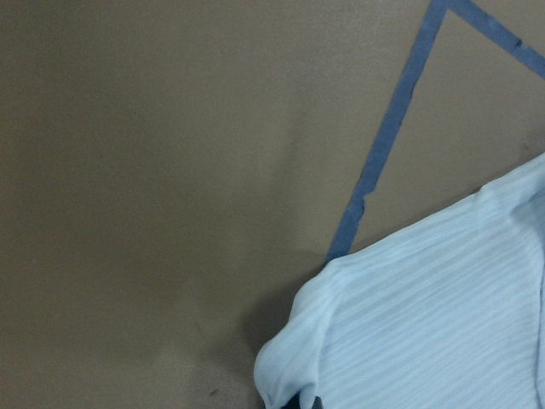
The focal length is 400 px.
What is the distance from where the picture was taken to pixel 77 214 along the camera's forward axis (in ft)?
0.452

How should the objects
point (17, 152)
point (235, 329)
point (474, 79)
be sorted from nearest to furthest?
point (17, 152) → point (235, 329) → point (474, 79)

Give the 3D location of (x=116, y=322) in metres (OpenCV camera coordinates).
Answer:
(-0.057, 0.042, 0.144)

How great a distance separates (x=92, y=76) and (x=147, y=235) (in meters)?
0.058

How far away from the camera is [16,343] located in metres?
0.135

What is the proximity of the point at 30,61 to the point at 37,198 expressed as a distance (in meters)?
0.045

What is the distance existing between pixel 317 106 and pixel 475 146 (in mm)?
84

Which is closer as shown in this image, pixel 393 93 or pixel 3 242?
pixel 3 242

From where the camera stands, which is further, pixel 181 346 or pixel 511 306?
pixel 511 306

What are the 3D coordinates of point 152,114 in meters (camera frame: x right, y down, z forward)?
(-0.044, -0.033, 0.143)

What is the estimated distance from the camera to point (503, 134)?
19.4cm

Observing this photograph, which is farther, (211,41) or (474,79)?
(474,79)

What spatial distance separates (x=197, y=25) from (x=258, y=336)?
0.123 metres

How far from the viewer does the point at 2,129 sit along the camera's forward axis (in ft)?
0.421

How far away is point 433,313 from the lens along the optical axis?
18.6 centimetres

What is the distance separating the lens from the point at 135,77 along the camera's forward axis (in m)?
0.140

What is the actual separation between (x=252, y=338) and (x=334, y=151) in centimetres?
8.4

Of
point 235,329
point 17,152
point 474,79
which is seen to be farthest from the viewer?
point 474,79

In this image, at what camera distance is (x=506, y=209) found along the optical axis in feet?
0.645

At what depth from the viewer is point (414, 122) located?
6.96 inches

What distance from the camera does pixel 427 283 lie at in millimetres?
185

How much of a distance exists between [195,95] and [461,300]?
15.3cm

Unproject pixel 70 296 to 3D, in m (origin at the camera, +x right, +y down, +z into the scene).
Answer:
(-0.071, 0.032, 0.139)
